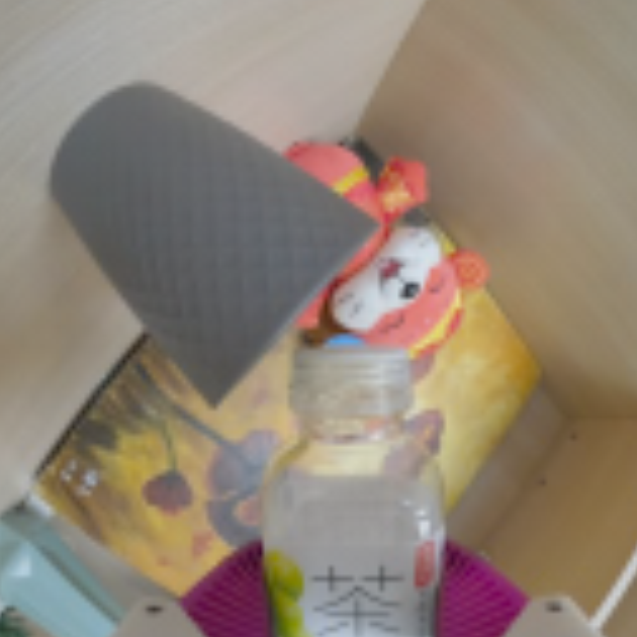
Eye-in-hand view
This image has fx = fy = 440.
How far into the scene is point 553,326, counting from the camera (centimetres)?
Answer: 47.3 centimetres
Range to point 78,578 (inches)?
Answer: 12.9 inches
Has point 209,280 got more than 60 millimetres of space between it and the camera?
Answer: yes
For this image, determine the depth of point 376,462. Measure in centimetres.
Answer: 10.9 centimetres
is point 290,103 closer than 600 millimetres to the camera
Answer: yes
